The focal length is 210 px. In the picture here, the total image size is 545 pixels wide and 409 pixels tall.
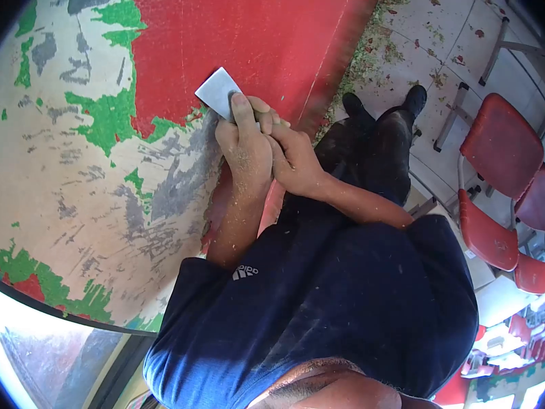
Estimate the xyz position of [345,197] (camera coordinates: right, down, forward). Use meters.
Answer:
(0.106, -0.010, 0.294)

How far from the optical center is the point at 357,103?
1105 millimetres

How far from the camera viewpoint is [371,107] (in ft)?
3.510

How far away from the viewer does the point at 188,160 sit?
242mm

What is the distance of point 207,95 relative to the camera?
7.55 inches

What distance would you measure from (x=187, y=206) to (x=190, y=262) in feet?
0.332

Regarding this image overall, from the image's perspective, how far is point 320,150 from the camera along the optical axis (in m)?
0.655

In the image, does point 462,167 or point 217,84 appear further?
point 462,167

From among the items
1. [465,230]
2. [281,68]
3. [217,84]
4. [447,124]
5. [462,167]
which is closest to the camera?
[217,84]

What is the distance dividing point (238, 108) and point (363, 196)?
0.223 metres

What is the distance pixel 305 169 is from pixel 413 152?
119.5 cm

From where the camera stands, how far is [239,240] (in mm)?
328

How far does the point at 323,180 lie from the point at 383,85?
110.7 centimetres

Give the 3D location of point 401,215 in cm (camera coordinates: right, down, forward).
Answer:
(22.5, 1.7, 31.6)

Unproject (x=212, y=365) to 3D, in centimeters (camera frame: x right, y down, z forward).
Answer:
(-6.6, 17.0, 16.8)

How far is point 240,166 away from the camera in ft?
0.771

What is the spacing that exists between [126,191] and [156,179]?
4.3cm

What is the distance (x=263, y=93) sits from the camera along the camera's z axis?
320 millimetres

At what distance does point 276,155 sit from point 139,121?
163 mm

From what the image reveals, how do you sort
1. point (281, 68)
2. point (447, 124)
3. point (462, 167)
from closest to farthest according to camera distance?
point (281, 68) < point (462, 167) < point (447, 124)

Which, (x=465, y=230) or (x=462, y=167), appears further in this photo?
(x=462, y=167)

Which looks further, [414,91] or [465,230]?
[414,91]

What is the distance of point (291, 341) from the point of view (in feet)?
0.560
